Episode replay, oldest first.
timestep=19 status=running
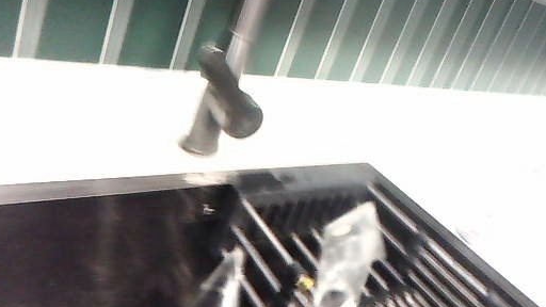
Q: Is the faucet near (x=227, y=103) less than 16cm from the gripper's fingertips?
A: no
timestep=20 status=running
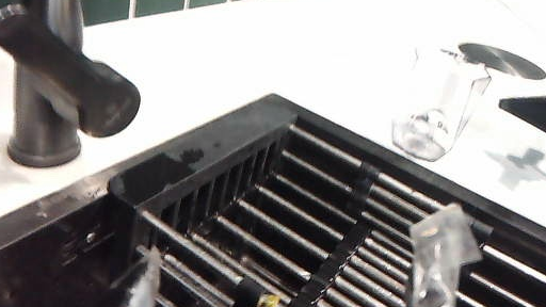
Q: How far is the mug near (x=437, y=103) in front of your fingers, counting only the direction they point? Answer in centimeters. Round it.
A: 35cm
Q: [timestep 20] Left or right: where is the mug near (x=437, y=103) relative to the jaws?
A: right
